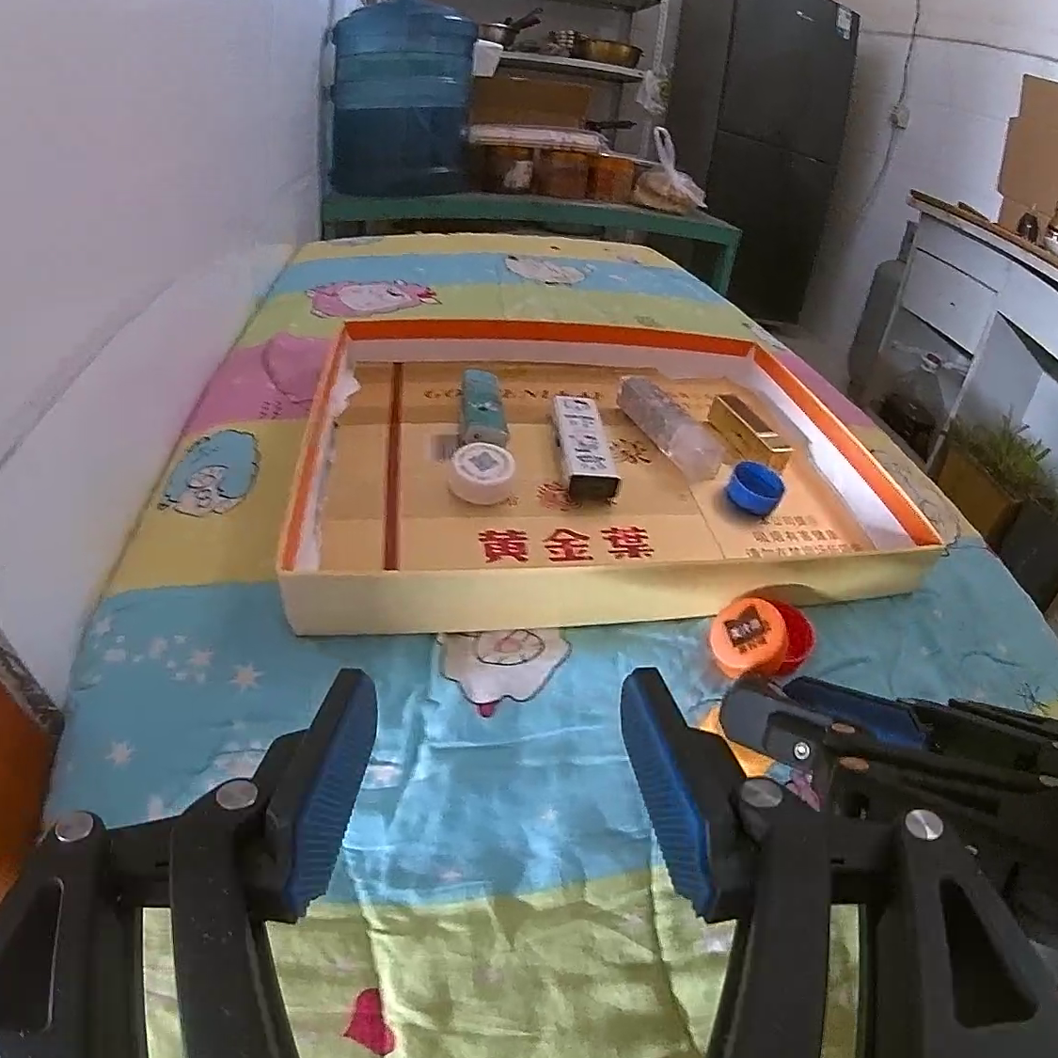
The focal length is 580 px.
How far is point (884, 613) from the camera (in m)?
0.231
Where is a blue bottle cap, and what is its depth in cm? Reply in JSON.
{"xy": [755, 488], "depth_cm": 28.6}
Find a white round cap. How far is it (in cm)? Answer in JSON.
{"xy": [484, 471], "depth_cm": 25.8}
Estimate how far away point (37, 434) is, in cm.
16.5
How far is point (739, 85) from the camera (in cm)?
141.5
